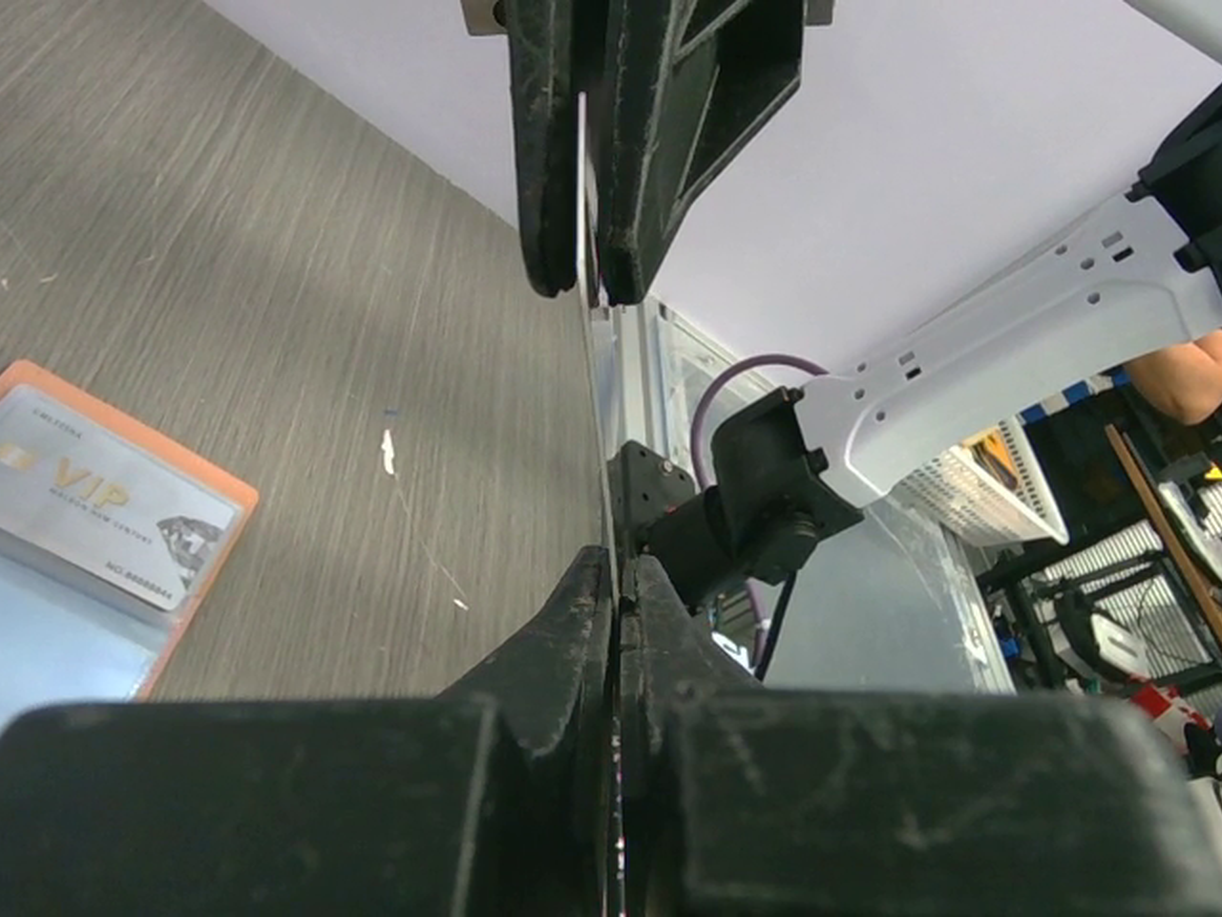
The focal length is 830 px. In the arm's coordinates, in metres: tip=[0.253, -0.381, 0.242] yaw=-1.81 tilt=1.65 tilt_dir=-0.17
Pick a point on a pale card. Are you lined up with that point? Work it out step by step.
Pale card: at (83, 501)
Spot straight below the gripper: (176, 891)
Gap right in the picture ≈ -0.083 m
Gap up in the picture ≈ 0.114 m
Picture right, in the arm's axes = (cos(yaw), sin(yaw)) = (cos(-1.81), sin(-1.81)) = (-0.237, -0.972)
Picture up, in the arm's axes = (-sin(yaw), cos(yaw)) = (0.972, -0.237)
Move = gap right × picture right + gap up × picture up = -0.083 × (-0.237, -0.972) + 0.114 × (0.972, -0.237) = (0.130, 0.054) m
Target = tip + move = (0.253, -0.381) + (0.130, 0.054) = (0.383, -0.327) m
Length of the move = √(0.130² + 0.054²) = 0.141 m
Lined up (within 0.02 m)? 0.141 ≥ 0.02, so no
